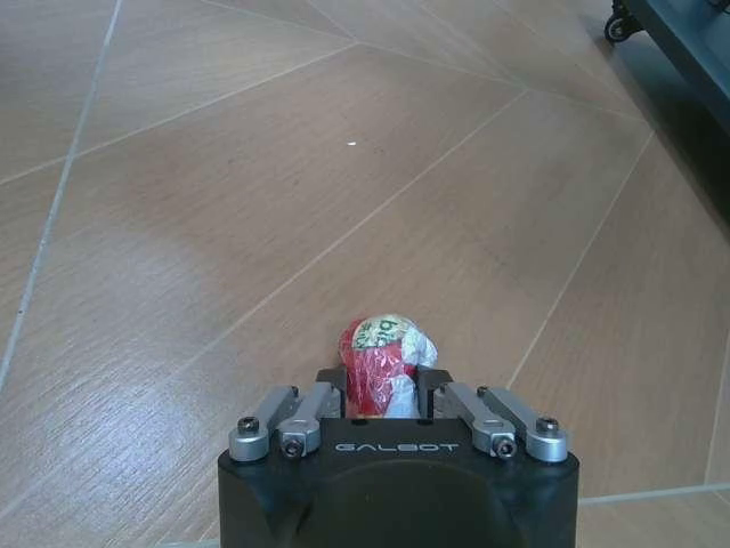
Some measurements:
Query: Camera-to-pixel 562,357 range? Use a full sentence.
Result: By my estimate, pixel 562,357 is 0.273 m from the camera.
Query: Order pixel 426,117 and pixel 99,309 by distance to the camera: which is closest? Use a full sentence.
Result: Between pixel 426,117 and pixel 99,309, the one closer to the camera is pixel 99,309.
Query: How far away does the tan parquet floor at 229,228 sit from the point where this was shot? Use a full sentence.
Result: The tan parquet floor at 229,228 lies at roughly 0.262 m from the camera.
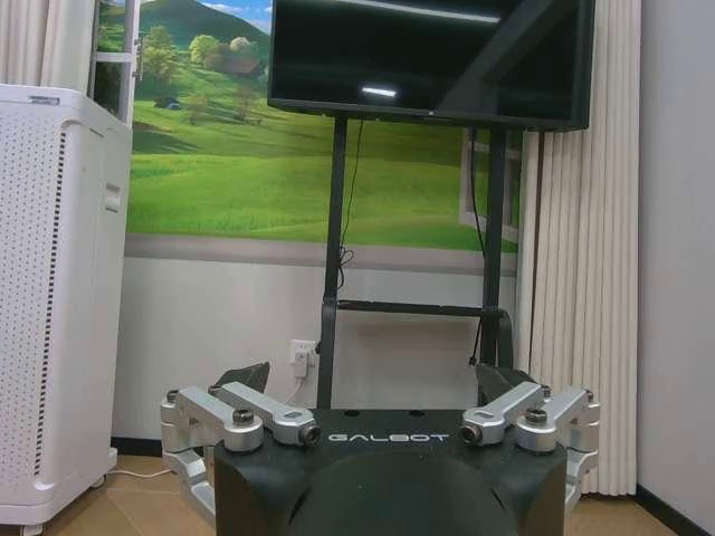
Query: Camera-to-TV stand at 336,257 range? Use a full sentence.
Result: By my estimate, the TV stand at 336,257 is 1.391 m from the camera.
Query: Order pixel 654,91 and pixel 149,514 by distance to the camera: which is closest? Use a full sentence.
Result: Between pixel 654,91 and pixel 149,514, the one closer to the camera is pixel 149,514.
Query: How far away does pixel 482,58 sit from the point where this was shot? Use a full sentence.
Result: Pixel 482,58 lies at roughly 1.290 m from the camera.
